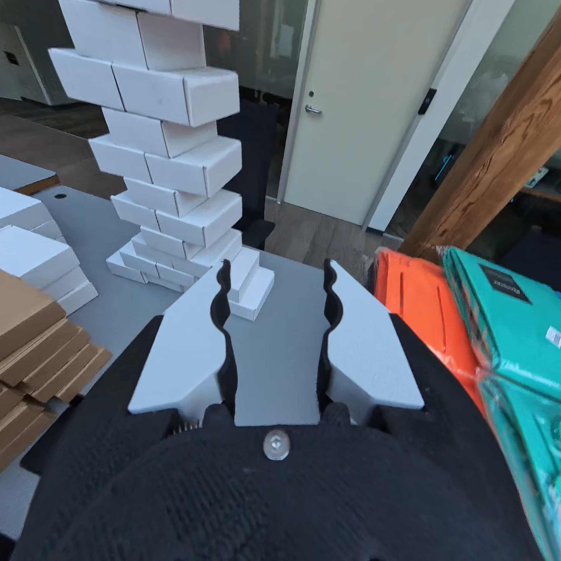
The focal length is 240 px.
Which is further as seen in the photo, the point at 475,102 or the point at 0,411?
the point at 475,102

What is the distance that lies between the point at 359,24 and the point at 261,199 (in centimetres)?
161.2

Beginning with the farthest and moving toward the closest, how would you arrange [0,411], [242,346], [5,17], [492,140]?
[5,17]
[492,140]
[242,346]
[0,411]

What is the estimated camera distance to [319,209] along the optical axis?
8.444 ft

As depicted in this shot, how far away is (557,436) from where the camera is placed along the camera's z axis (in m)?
0.319

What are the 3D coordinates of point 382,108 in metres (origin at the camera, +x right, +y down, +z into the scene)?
(0.804, -1.356, 1.852)

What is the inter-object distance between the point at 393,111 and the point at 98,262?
7.291 ft

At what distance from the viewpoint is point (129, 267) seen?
62.0cm

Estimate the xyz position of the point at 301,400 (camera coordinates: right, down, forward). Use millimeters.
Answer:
(45, 262, 513)

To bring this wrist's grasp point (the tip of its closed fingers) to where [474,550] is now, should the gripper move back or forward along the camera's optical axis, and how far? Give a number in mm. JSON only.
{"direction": "back", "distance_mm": 116}

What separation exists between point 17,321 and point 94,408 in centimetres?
41.9

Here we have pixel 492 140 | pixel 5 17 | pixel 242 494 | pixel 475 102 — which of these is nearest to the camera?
pixel 242 494

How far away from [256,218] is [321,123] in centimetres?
150.2

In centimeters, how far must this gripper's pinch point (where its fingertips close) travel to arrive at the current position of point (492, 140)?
99.3

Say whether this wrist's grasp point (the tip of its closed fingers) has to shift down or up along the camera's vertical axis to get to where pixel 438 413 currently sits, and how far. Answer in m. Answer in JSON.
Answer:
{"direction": "down", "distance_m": 0.047}

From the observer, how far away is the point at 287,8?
1652 mm

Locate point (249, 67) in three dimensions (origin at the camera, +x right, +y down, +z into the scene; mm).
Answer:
(-253, -1753, 1933)

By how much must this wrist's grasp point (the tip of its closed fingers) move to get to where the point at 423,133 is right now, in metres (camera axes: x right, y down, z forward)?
(1.098, -1.115, 1.652)

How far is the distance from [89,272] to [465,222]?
1294 millimetres

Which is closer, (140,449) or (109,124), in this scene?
(140,449)

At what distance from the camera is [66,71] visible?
330 millimetres

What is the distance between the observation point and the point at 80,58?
0.312 meters

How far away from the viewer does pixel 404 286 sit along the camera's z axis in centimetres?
53.4

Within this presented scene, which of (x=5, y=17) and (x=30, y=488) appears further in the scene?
(x=5, y=17)

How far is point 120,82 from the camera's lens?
1.036 ft

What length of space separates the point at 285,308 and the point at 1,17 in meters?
4.733

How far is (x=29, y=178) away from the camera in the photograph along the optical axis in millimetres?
861
